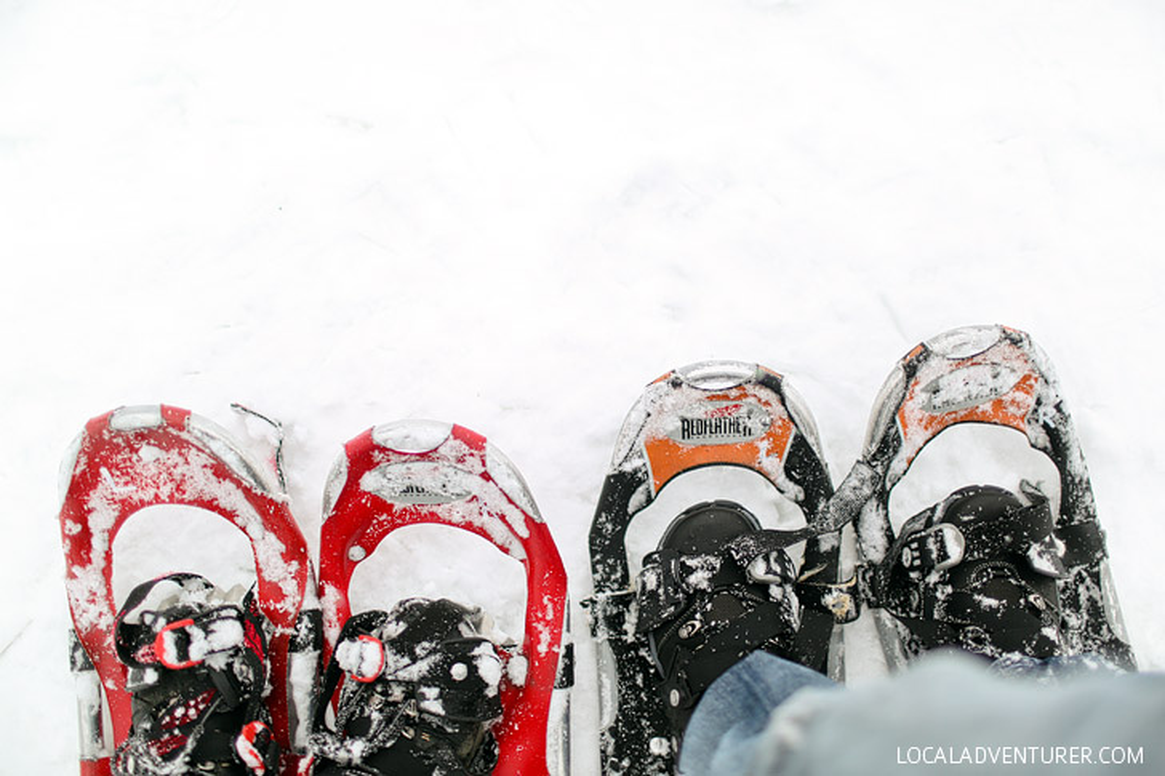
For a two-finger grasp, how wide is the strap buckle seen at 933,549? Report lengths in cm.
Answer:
3.8 cm
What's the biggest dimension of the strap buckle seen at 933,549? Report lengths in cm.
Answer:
6.0 cm
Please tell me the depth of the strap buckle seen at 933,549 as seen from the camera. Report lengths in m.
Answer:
0.781 m
